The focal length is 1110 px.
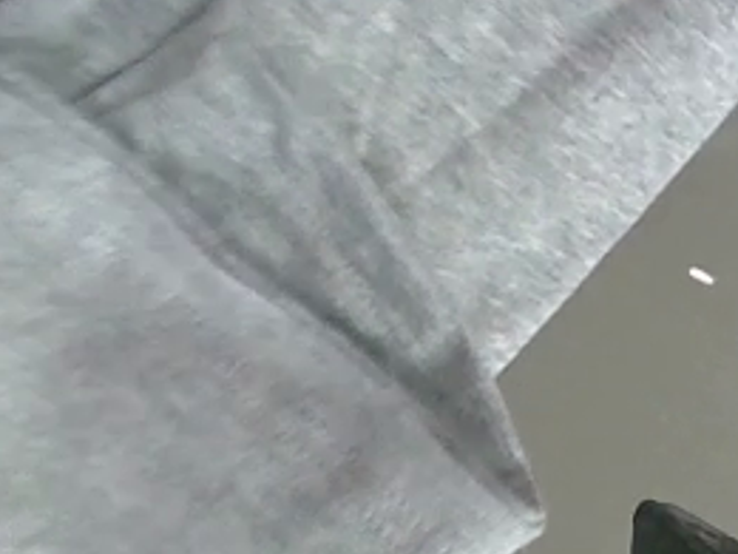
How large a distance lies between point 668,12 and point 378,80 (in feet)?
0.20

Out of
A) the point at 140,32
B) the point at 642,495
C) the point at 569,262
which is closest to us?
the point at 140,32

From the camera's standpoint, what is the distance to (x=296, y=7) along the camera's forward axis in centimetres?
22.0

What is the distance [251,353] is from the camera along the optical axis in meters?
0.23

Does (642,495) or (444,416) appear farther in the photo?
(642,495)

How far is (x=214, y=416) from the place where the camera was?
0.745 feet

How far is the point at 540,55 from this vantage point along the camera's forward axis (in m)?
0.23

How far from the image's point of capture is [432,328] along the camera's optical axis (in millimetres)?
238

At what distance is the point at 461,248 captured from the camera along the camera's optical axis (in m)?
0.25

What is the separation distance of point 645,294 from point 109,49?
0.14 m

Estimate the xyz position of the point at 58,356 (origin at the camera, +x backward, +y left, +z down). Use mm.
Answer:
(-216, 62, 16)

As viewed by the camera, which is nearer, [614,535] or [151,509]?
[151,509]

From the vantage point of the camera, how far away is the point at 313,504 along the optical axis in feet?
0.76

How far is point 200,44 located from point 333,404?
7.6cm

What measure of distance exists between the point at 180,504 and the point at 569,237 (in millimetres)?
104

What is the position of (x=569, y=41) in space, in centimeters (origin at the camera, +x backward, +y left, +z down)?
(-23.5, -4.0, -4.7)

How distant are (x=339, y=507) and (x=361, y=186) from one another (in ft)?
0.22

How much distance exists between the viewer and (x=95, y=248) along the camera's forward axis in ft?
0.70

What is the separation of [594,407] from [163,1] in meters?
0.14

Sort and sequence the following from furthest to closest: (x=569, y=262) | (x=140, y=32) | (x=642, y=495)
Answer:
(x=642, y=495) > (x=569, y=262) > (x=140, y=32)

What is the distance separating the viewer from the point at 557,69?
0.775 ft

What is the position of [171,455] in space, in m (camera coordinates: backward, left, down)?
(-0.227, 0.041, 0.037)

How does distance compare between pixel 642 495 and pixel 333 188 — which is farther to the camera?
pixel 642 495
